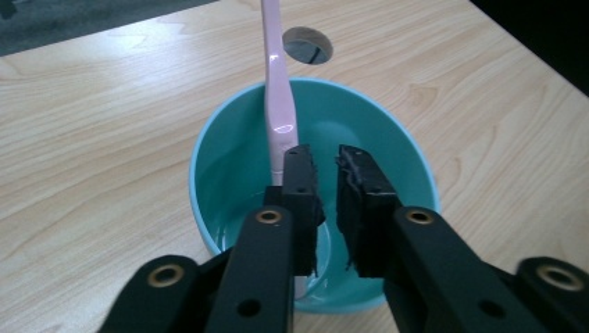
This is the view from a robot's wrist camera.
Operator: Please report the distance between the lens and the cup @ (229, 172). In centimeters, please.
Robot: 15.1 cm
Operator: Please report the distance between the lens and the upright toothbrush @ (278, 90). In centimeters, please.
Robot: 10.6 cm
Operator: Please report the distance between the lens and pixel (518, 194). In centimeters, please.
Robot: 25.2 cm
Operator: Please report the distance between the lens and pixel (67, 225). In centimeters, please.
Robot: 17.1 cm
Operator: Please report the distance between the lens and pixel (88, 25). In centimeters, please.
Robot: 104.9 cm
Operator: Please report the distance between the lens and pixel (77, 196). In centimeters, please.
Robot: 17.9 cm
